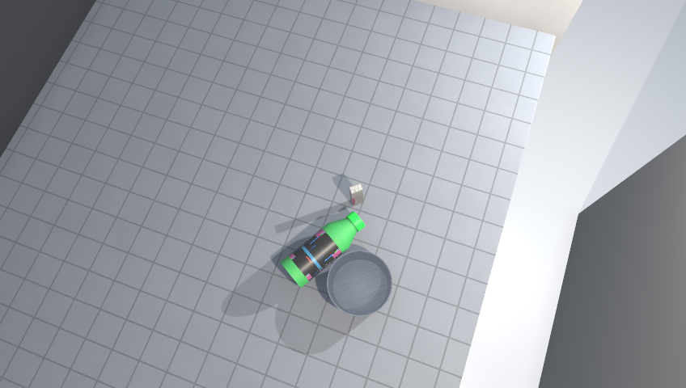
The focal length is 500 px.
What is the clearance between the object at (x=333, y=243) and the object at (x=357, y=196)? 1.6 cm
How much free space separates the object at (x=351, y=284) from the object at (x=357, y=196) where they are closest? 8.1 cm
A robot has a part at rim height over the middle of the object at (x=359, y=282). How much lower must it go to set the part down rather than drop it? 3.6 cm
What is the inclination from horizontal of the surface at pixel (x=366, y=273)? 0 deg
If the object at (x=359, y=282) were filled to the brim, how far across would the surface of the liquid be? 9.1 cm
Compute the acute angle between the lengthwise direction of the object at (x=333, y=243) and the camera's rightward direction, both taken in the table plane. 40 deg
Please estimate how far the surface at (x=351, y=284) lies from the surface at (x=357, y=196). 13.2 cm
